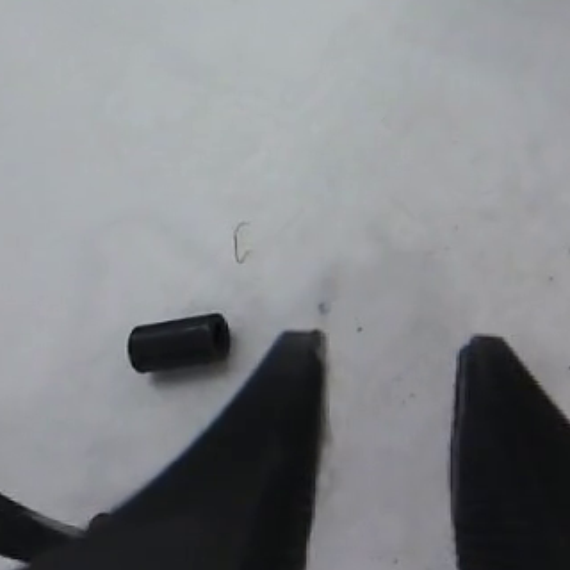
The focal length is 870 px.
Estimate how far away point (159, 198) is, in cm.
38.5
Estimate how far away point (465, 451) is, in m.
0.104
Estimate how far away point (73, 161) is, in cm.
41.4
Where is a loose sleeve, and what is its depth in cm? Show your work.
Location: (179, 342)
Edge pixels: (129, 353), (229, 336)
Span in the image = sqrt((229 - 129)**2 + (353 - 336)**2) = 101 px
Real span ~ 3.8 cm
Distance = focal length * real span / span in the image = 870 * 3.8 / 101 = 32.7 cm
